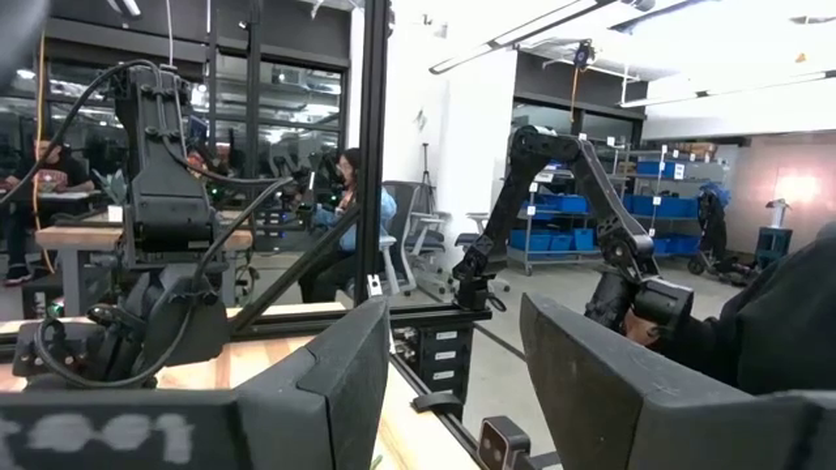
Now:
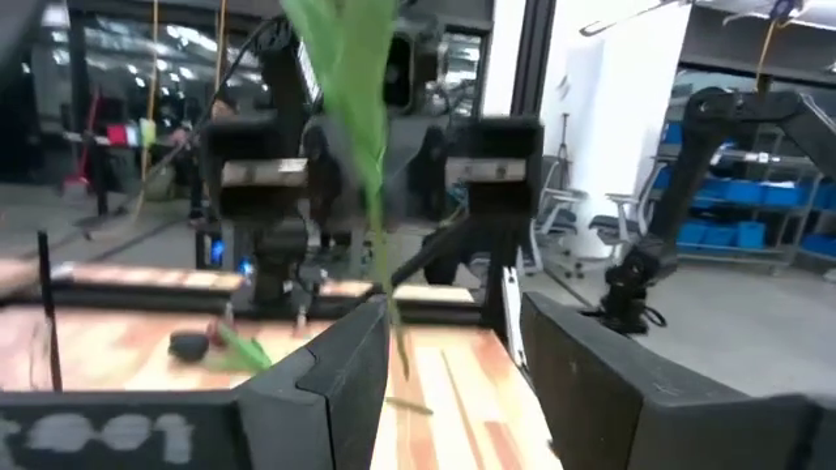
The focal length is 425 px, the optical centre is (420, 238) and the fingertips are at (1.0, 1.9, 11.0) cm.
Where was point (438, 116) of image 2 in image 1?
[303, 149]
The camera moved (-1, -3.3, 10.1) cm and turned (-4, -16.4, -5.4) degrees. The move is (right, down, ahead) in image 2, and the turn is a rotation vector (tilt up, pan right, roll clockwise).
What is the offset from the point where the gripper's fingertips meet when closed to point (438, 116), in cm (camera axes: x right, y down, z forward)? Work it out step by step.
In image 1: (303, 149)
Lens distortion: too large to triangulate
Depth: about 23.2 cm
Right of the camera = (x - centre x) * depth / focal length = (438 - 420) * 23.2 / 425 = 1.0 cm
Down from the camera = (y - centre y) * depth / focal length = (116 - 238) * 23.2 / 425 = -6.7 cm
Offset = (right, down, depth) - fingertips = (1.0, -6.7, 23.2) - (1.0, 1.9, 11.0) = (0.0, -8.6, 12.2) cm
Between the fingers? no
